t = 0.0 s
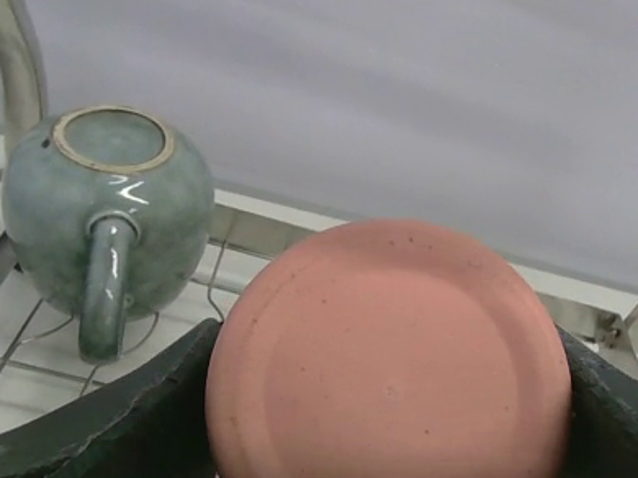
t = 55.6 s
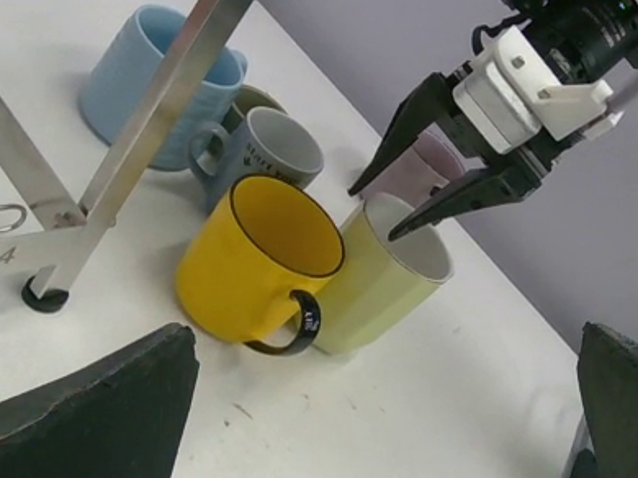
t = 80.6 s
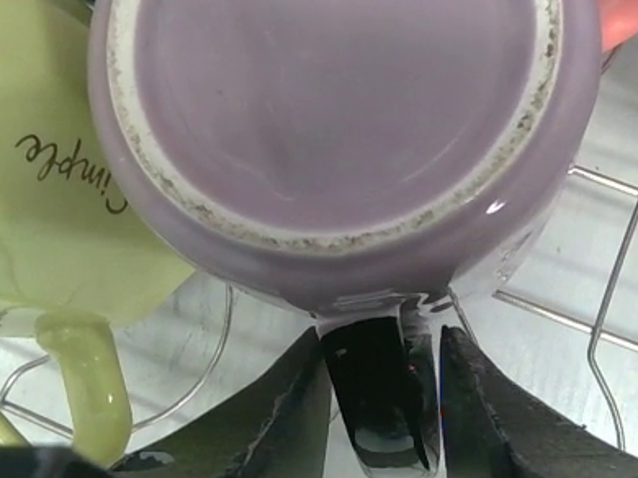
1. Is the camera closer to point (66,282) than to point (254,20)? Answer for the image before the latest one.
yes
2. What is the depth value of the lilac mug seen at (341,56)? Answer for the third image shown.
In camera coordinates, the lilac mug seen at (341,56) has a depth of 9.5 cm.
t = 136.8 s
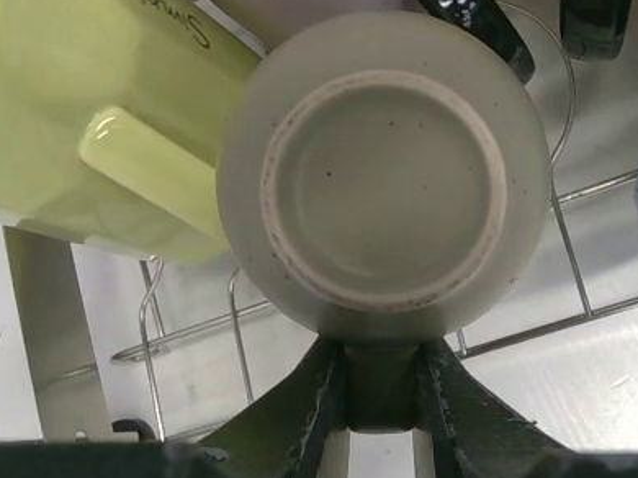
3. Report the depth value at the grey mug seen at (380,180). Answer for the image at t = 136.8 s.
The depth at the grey mug seen at (380,180) is 10.5 cm.
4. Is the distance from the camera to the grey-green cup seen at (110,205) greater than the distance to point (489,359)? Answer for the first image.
yes
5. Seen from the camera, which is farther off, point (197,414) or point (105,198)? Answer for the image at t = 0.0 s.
Between point (105,198) and point (197,414), the one that lies farther from the camera is point (105,198).
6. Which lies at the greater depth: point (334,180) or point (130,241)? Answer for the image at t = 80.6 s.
Looking at point (334,180) and point (130,241), the one further back is point (130,241).
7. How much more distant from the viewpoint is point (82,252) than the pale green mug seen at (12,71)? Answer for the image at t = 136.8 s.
Behind the pale green mug seen at (12,71), at a greater camera distance, sits point (82,252), by 16.7 cm.
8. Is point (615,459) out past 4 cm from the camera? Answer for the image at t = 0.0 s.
yes
